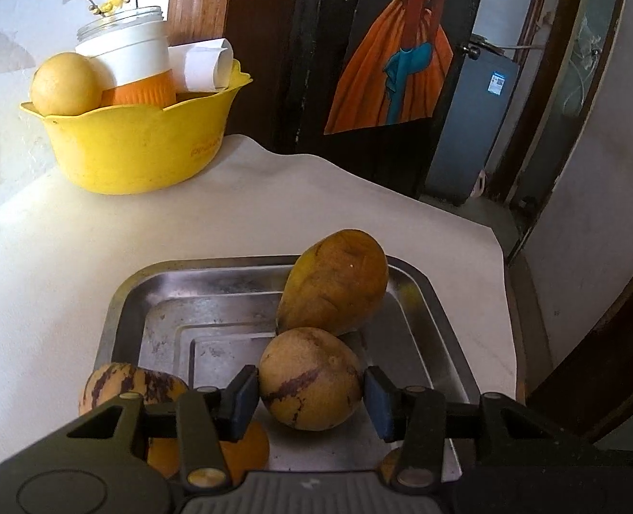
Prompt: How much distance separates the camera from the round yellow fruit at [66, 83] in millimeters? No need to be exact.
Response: 184

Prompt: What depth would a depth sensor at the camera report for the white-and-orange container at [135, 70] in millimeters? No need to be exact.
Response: 233

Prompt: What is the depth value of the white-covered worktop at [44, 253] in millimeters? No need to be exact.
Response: 220

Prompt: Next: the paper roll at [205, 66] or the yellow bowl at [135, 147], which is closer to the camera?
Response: yellow bowl

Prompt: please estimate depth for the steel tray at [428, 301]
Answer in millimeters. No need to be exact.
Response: 218

